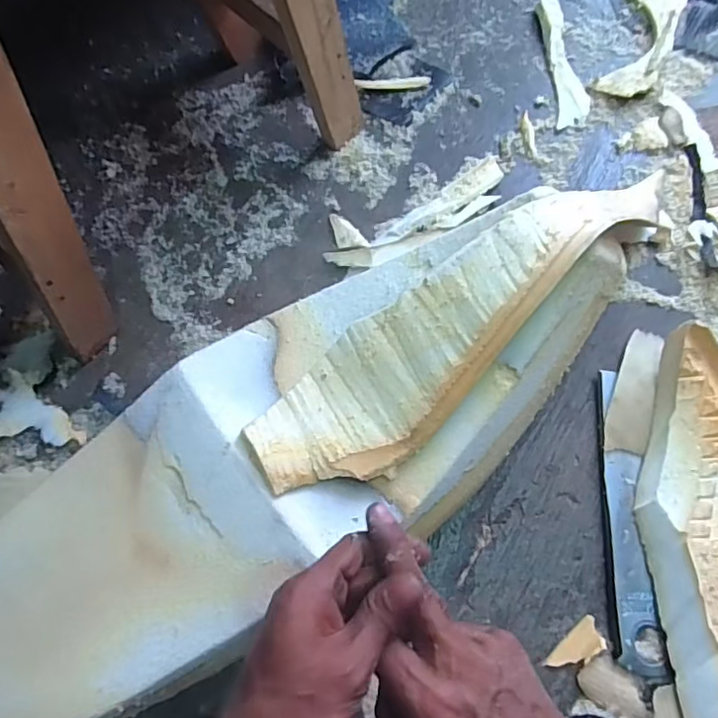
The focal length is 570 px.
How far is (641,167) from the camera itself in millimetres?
727

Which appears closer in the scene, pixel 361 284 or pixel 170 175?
pixel 361 284

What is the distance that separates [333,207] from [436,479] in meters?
0.39

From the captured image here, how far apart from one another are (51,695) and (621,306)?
675mm

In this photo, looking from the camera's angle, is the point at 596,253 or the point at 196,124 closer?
the point at 596,253

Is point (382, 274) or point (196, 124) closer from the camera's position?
point (382, 274)

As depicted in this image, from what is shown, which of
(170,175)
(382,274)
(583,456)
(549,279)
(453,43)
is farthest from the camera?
(453,43)

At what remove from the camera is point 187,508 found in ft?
1.56

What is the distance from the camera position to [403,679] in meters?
0.29

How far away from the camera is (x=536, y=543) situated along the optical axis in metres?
0.58

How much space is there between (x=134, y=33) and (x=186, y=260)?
1.218 ft

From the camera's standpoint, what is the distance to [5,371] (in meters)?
0.64

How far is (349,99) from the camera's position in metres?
0.70

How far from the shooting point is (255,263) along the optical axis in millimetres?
698

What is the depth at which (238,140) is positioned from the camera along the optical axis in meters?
0.76

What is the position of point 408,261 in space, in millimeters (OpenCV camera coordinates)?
(49, -92, 540)

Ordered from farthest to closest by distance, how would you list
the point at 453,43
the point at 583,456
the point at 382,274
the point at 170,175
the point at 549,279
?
1. the point at 453,43
2. the point at 170,175
3. the point at 583,456
4. the point at 382,274
5. the point at 549,279

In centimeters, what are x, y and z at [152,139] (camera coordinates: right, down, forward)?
(-26.6, -28.5, 76.3)

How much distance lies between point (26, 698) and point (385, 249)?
0.54m

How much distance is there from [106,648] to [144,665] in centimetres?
3.3

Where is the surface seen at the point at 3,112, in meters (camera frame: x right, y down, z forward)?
(-0.246, -0.171, 0.413)

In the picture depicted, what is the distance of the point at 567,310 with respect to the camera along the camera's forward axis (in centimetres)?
49.8

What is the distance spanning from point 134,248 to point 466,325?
0.44 metres
